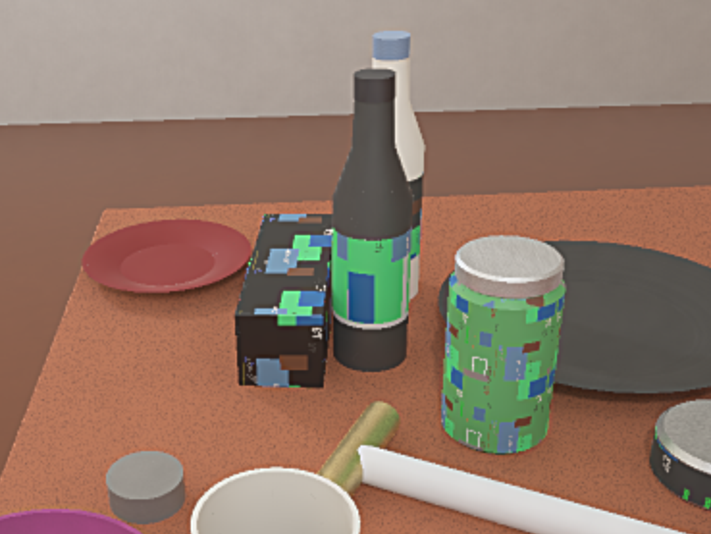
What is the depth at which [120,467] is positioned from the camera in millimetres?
625

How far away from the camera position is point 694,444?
641 mm

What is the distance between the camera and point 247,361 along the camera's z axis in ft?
2.44

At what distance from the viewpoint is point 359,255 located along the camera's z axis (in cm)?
73.2

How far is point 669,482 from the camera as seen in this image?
645 mm

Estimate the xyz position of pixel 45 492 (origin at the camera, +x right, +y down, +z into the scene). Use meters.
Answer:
(-0.211, 0.154, 0.630)

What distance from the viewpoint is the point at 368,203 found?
2.343 feet

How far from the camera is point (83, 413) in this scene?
0.72 metres

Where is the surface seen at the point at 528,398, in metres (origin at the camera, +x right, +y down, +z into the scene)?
(0.113, 0.088, 0.659)

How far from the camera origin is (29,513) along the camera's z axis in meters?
0.54

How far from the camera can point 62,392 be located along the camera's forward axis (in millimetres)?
741

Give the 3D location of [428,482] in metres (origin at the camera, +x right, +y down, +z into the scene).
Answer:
(0.046, 0.138, 0.621)
